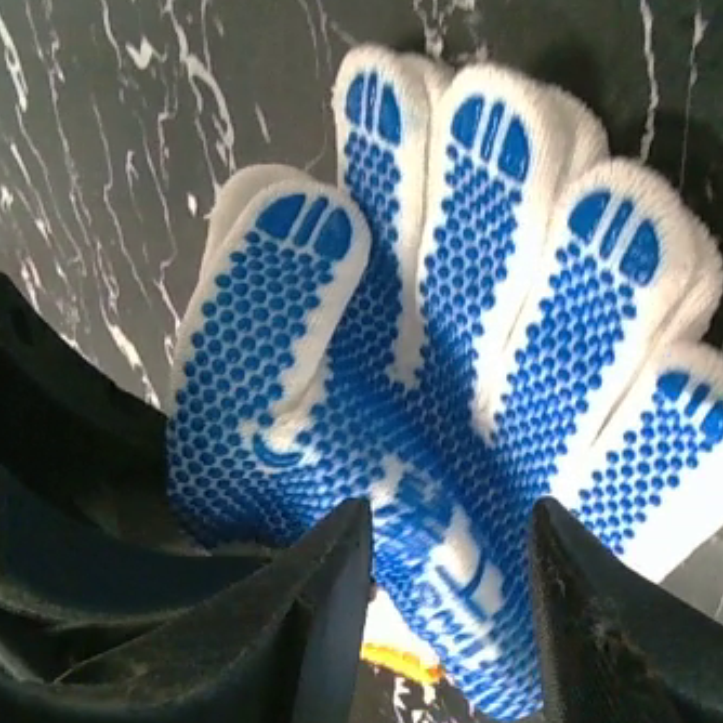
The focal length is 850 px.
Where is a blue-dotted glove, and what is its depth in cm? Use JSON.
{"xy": [455, 336], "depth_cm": 19.4}
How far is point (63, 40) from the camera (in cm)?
29.7
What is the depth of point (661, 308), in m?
0.155
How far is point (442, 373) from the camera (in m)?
0.203
